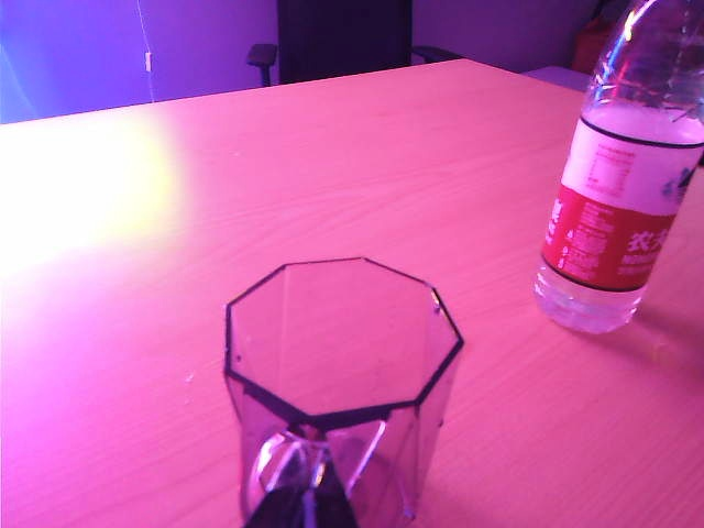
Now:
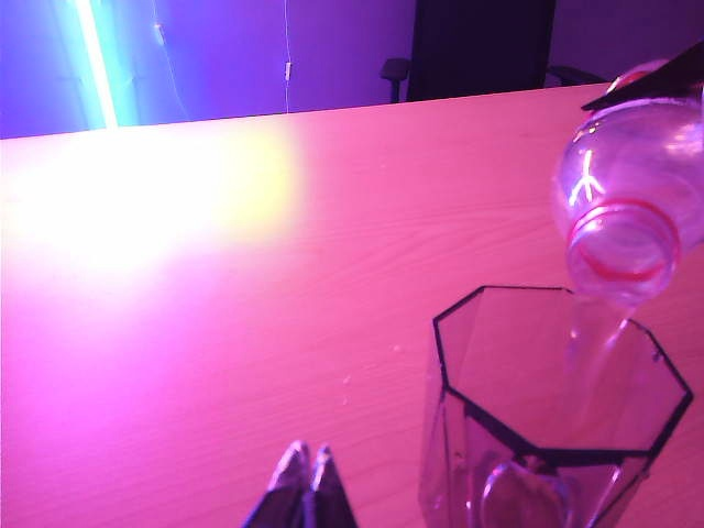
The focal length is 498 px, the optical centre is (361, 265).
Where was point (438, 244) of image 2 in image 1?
[292, 228]
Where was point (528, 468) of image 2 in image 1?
[306, 436]
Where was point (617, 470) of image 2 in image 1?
[383, 424]
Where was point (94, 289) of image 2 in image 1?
out of view
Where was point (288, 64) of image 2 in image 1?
[148, 54]
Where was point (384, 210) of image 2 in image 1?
[237, 199]
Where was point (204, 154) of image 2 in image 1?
[34, 155]
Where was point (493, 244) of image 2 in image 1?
[346, 223]
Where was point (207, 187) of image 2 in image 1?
[36, 191]
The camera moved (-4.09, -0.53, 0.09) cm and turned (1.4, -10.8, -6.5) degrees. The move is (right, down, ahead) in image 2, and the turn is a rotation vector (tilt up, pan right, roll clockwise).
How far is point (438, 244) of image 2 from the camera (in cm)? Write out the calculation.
In image 1: (292, 228)
Lens distortion: small
Corrected for the turn = (292, 228) rotated by (-1.4, 10.8, 6.5) degrees = (390, 238)
Parallax in x = 390 − 438 = -48 px
Pixels from centre = 390 − 361 = 29 px
Depth = (focal length × move right − pixels from centre × move ahead) / parallax = (498 × (-4.09) − 29 × 0.09) / (-48) = (-2036.82 − 2.61) / (-48) = -2039.43 / (-48) = 42.5 cm
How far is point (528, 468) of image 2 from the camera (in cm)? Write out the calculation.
In image 1: (306, 436)
Lens distortion: small
Corrected for the turn = (306, 436) rotated by (-1.4, 10.8, 6.5) degrees = (380, 446)
Parallax in x = 380 − 528 = -148 px
Pixels from centre = 380 − 361 = 19 px
Depth = (focal length × move right − pixels from centre × move ahead) / parallax = (498 × (-4.09) − 19 × 0.09) / (-148) = (-2036.82 − 1.71) / (-148) = -2038.53 / (-148) = 13.8 cm
